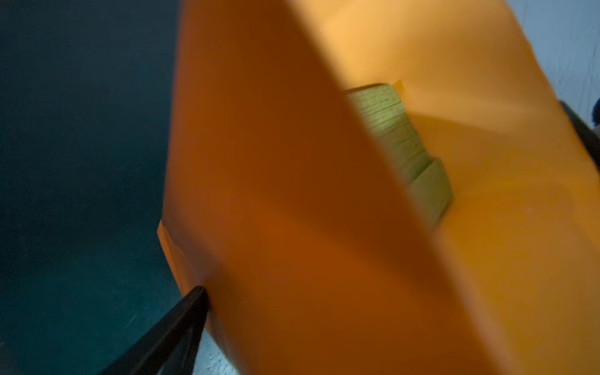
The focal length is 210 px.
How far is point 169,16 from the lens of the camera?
0.202 metres

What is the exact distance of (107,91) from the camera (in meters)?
0.166

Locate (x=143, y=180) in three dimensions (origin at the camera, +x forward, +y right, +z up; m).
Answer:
(0.168, -0.123, 0.002)

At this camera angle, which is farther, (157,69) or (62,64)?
(157,69)

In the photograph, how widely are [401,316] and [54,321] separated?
0.201 metres

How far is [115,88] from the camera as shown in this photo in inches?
6.64

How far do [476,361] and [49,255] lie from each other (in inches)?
9.05

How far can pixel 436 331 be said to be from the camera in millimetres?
68

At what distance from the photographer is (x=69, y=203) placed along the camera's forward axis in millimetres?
143

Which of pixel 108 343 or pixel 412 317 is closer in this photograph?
pixel 412 317

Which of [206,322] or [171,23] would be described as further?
[171,23]

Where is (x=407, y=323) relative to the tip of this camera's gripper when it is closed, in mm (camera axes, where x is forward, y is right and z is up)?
(-15, 42, 0)

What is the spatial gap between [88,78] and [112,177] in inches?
2.94

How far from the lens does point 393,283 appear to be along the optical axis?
3.94 inches

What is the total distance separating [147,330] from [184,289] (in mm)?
61

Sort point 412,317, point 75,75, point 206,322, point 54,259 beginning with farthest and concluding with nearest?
point 75,75, point 54,259, point 206,322, point 412,317

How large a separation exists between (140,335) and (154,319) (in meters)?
0.011

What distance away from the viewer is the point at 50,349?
0.128 m

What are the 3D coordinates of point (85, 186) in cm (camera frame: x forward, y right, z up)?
(14.9, -15.1, -0.2)

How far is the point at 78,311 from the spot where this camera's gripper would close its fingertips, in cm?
15.1

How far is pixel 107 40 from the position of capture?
17.2cm

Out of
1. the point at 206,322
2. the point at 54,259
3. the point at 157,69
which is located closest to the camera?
the point at 206,322

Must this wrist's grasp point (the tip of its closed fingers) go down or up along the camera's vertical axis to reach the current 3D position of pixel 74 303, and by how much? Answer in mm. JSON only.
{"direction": "down", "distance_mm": 23}

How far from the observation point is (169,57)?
19.6cm

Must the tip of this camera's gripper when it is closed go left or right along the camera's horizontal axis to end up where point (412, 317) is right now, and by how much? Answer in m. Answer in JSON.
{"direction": "right", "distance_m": 0.042}

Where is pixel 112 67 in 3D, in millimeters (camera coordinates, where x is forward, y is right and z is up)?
(170, -150, 88)

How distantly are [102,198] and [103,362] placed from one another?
0.103 meters
